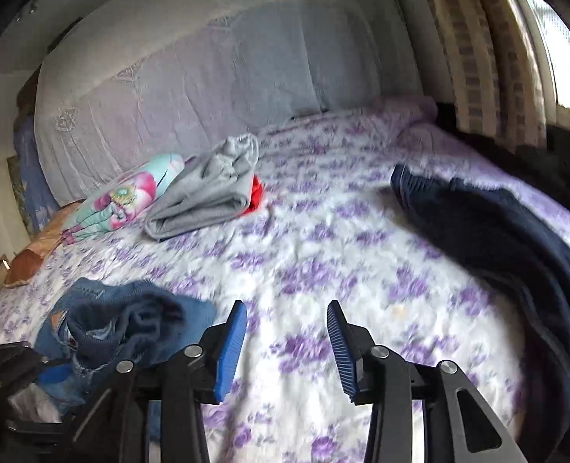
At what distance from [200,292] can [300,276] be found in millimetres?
121

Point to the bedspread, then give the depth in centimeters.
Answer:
[324,235], 32.3 centimeters

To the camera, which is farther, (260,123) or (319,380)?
(260,123)

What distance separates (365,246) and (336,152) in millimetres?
483

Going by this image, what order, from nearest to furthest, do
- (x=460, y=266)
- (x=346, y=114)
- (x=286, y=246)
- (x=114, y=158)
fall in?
(x=460, y=266) → (x=286, y=246) → (x=346, y=114) → (x=114, y=158)

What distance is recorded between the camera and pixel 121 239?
0.48 meters

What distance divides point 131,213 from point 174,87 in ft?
1.84

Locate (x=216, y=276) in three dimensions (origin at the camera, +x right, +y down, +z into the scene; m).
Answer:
(-0.086, 0.056, 0.287)

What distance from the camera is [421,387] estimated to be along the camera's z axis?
0.06 m

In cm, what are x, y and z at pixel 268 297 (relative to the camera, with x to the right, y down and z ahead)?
(-1.7, 6.7, 23.6)

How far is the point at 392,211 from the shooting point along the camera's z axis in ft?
1.09

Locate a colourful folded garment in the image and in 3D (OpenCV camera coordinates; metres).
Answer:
(131,192), at (-0.455, -0.122, 0.596)

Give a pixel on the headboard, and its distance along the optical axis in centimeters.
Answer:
(209, 80), 75.3 centimeters

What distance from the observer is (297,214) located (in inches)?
15.79

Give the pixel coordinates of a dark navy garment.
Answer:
(498,231)

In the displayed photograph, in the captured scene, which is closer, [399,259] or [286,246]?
[399,259]

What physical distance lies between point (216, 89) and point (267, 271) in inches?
31.97

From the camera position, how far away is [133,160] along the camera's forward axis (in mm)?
893

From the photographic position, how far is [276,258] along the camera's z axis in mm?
298

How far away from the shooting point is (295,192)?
49.1 centimetres

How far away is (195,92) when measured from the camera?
2.551 feet
